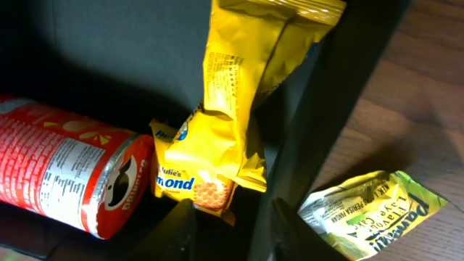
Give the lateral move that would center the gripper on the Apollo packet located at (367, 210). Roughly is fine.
8 cm to the right
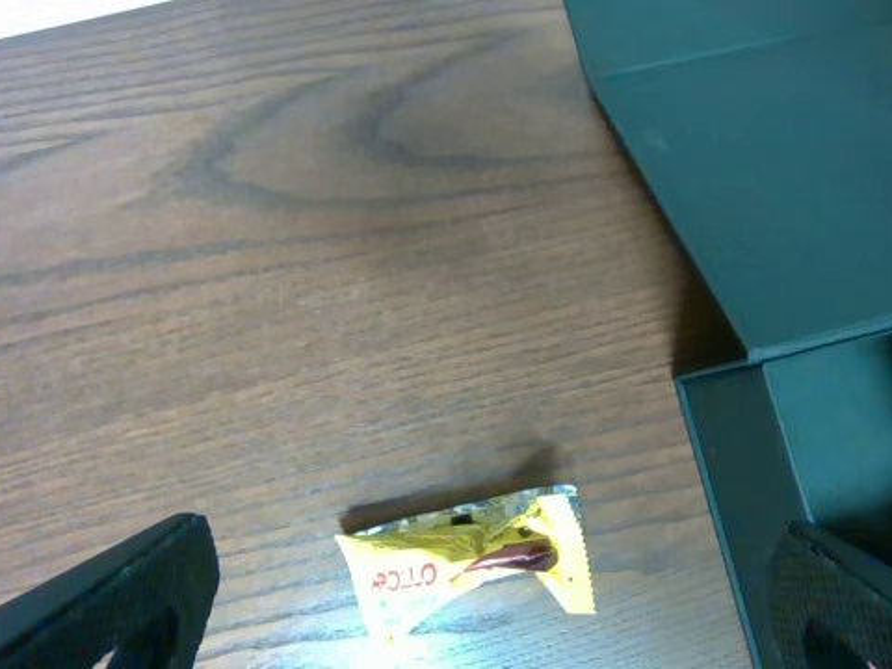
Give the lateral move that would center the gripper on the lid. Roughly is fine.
17 cm to the right
